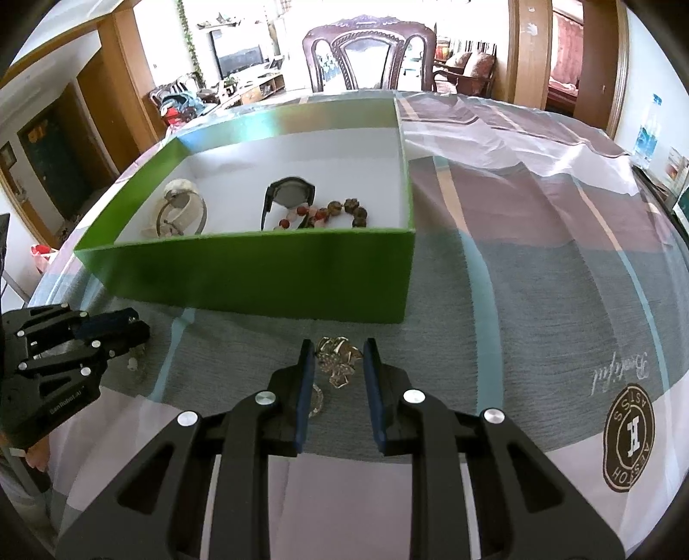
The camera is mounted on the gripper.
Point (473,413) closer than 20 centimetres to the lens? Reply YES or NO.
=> YES
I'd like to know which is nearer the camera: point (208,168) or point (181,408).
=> point (181,408)
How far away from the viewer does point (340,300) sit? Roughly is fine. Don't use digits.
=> fourteen centimetres
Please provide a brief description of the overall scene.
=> Black gripper jaws are positioned around a small, shiny piece of jewellery on a table covered with a striped cloth. Behind it is a green-sided box with a white interior holding a few accessories, and a second black gripper is visible at the left. A carved wooden chair and a furnished room appear in the background.
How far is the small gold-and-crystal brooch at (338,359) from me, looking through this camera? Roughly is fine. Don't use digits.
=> thirteen centimetres
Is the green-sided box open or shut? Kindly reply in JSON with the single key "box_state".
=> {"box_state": "open"}
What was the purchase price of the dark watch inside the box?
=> The purchase price of the watch cannot be determined from the photo.
